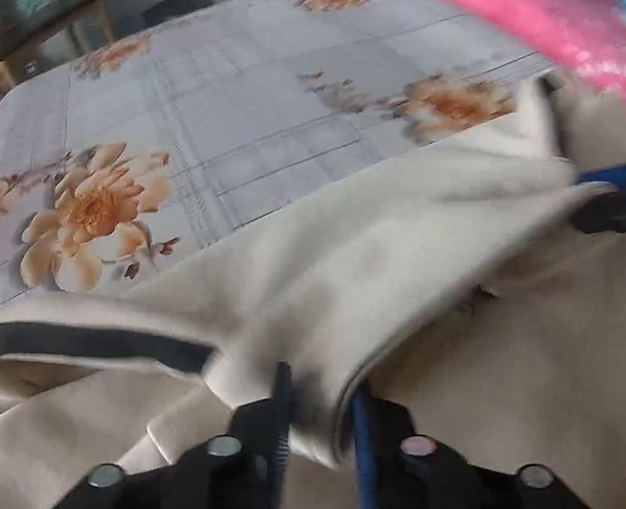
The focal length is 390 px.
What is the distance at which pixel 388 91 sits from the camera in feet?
0.930

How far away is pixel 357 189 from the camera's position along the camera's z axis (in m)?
0.188

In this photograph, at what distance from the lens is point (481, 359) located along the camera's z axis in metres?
0.147

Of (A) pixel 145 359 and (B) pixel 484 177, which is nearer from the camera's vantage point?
(A) pixel 145 359

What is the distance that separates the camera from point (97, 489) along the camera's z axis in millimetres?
59

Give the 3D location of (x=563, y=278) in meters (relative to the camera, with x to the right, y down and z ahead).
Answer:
(0.123, 0.010, 0.162)

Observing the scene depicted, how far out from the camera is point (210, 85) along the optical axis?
30.4cm

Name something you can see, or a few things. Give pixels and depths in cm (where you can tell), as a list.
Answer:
- wooden chair (9, 10)
- bed (256, 86): 29.7 cm
- dark band (91, 341)
- large beige garment (540, 370): 14.1 cm

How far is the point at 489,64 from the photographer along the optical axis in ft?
1.000

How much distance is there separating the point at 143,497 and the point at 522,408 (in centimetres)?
14.1

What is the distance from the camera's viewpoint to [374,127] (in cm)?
25.6

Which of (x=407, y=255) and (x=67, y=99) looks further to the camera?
(x=67, y=99)

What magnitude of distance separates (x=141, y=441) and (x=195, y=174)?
0.547 feet

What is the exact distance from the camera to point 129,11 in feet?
4.357

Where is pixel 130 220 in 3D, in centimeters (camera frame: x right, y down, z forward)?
(-11.2, -2.2, 22.0)

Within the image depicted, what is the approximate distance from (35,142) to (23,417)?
27.3 cm

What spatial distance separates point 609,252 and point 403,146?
14.4 cm

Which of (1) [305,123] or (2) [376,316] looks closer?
(2) [376,316]
